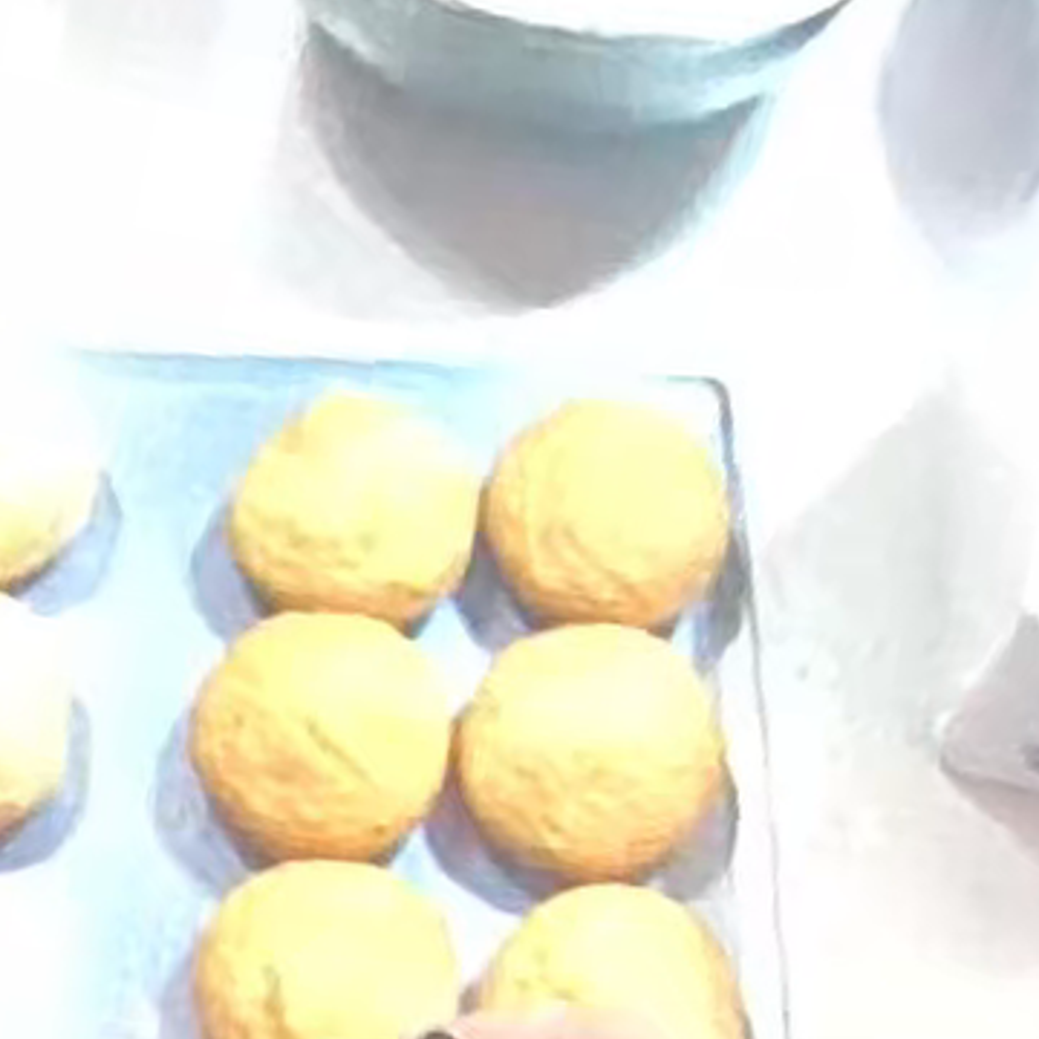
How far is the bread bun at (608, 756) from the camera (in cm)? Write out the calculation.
Endpoints: (452, 756), (726, 756)
True size: about 9.2 cm
Size in the image = 726 - 452 = 274 px
Focal length: about 2090 px
Depth = focal length * true size / size in the image = 2090 * 9.2 / 274 = 70.2 cm
